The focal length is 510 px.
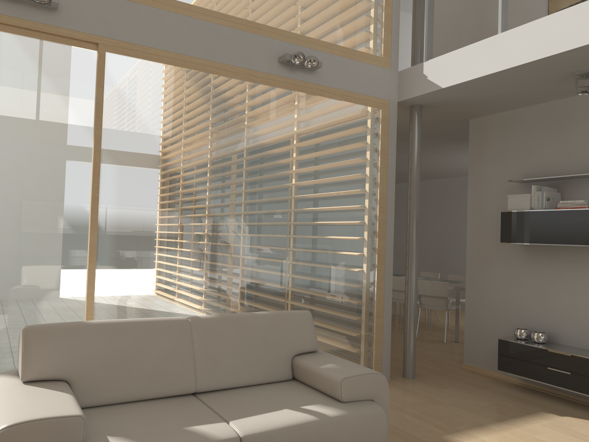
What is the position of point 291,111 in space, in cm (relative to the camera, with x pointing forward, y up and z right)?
(437, 93, -2)

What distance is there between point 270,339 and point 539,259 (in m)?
2.96

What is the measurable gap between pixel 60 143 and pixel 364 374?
8.16ft

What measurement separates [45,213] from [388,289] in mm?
3060

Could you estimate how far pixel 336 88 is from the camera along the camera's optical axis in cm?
461

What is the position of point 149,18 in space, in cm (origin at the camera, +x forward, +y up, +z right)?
(374, 149, -107)

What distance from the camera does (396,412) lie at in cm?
399

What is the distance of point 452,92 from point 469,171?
1229mm

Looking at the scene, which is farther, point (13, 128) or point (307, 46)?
point (307, 46)

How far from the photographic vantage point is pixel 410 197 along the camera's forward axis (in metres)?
5.05

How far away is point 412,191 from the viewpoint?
16.5ft

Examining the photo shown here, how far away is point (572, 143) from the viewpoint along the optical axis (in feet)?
15.1

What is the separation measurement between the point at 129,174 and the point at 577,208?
361cm

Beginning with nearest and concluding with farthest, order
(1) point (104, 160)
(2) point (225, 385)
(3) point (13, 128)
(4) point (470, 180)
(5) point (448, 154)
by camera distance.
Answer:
1. (2) point (225, 385)
2. (3) point (13, 128)
3. (1) point (104, 160)
4. (4) point (470, 180)
5. (5) point (448, 154)

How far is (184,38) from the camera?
388 cm

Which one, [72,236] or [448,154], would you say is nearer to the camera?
[72,236]

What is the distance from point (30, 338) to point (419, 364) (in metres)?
4.17

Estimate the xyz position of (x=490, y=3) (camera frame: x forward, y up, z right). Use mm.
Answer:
(5436, 2314, 2087)

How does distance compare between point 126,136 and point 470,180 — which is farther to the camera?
point 470,180

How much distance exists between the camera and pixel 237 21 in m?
4.11

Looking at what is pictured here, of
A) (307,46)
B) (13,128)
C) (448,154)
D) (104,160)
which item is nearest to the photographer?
(13,128)

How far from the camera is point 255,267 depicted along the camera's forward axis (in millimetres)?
4173

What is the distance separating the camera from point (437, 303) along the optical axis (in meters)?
6.96
